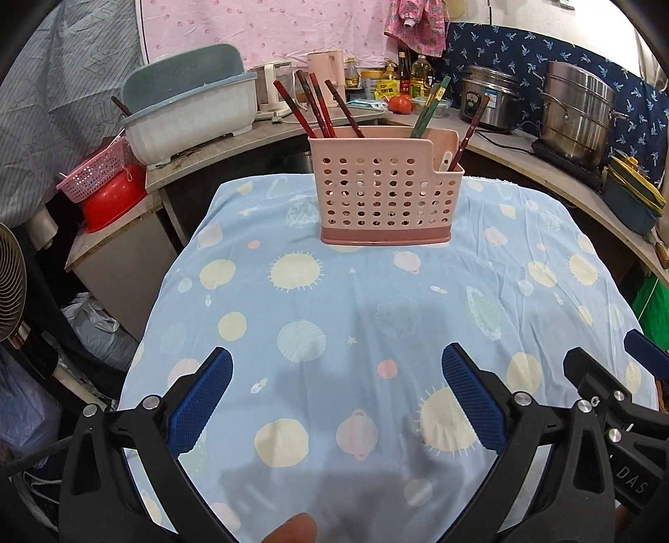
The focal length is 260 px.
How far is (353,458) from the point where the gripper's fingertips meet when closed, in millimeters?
120

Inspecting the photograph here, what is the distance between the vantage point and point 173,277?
0.318 meters

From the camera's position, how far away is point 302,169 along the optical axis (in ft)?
2.847

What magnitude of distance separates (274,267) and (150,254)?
521 millimetres

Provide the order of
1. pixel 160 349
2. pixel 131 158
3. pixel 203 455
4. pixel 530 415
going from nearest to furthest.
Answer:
pixel 530 415
pixel 203 455
pixel 160 349
pixel 131 158

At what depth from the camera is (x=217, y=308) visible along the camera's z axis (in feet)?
0.915

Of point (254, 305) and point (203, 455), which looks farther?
point (254, 305)

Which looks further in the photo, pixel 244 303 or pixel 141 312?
pixel 141 312

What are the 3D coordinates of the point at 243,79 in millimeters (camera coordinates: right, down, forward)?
(-247, -518, 523)

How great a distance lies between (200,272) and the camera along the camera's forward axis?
1.055ft

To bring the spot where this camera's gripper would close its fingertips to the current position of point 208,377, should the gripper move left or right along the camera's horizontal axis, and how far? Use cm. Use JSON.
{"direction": "left", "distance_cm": 4.8}

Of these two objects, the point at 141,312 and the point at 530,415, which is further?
the point at 141,312

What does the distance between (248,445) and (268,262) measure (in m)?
0.222

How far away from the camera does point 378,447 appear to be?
0.170m

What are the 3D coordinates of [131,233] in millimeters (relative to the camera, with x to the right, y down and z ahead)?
(-544, -100, 523)

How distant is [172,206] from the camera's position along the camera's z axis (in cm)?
56.7

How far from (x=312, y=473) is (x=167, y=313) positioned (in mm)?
251

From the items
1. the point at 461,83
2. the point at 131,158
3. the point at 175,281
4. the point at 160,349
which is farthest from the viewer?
the point at 461,83

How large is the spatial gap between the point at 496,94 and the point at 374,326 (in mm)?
983

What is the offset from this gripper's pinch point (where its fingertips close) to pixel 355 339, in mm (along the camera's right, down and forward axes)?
(20, 32, 115)

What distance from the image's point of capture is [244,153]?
2.077 feet

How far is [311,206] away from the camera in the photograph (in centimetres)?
40.4

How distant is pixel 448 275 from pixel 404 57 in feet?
3.969

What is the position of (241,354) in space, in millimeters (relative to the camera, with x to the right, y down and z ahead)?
(-94, 84, 237)

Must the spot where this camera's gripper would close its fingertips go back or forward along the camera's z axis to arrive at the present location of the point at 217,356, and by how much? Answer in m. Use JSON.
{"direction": "back", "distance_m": 0.035}

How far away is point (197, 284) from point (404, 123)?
803 millimetres

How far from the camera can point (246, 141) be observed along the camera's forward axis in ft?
1.889
